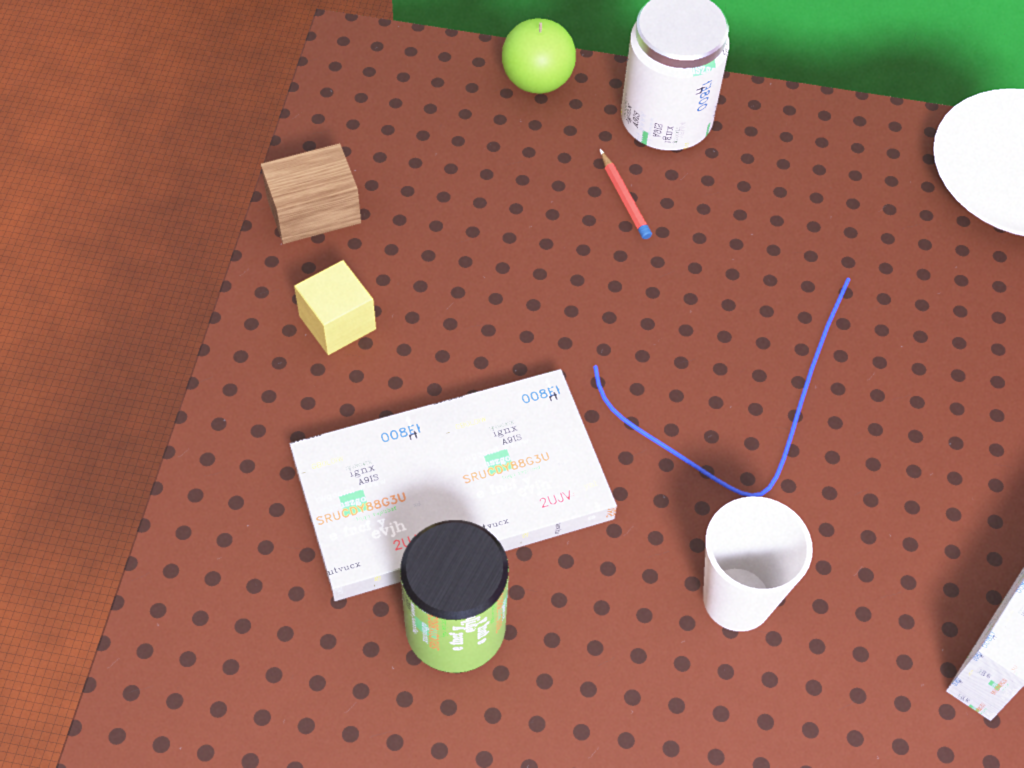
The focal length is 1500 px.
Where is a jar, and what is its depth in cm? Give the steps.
Pixel: (674, 72)
Endpoints: (627, 67), (721, 79)
Span in pixels = √((721 - 627)² + (79 - 67)²) = 95 px
True span ≈ 8.1 cm
Distance = focal length × true span / span in pixels = 1500 × 8.1 / 95 = 127.9 cm
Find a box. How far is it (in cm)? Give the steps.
Pixel: (451, 471)
Endpoints: (312, 522), (589, 440)
Span in pixels = √((589 - 312)² + (522 - 440)²) = 289 px
True span ≈ 22.3 cm
Distance = focal length × true span / span in pixels = 1500 × 22.3 / 289 = 115.7 cm
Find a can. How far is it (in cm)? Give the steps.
Pixel: (454, 595)
Endpoints: (402, 596), (506, 596)
Span in pixels = 506 - 402 = 104 px
True span ≈ 7.0 cm
Distance = focal length × true span / span in pixels = 1500 × 7.0 / 104 = 101.0 cm
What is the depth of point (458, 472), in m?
1.154
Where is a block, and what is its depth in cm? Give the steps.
Pixel: (311, 193)
Endpoints: (269, 204), (354, 181)
Span in pixels = √((354 - 269)² + (204 - 181)²) = 88 px
True span ≈ 7.4 cm
Distance = focal length × true span / span in pixels = 1500 × 7.4 / 88 = 126.1 cm
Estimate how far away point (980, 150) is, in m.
1.359
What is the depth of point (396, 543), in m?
1.122
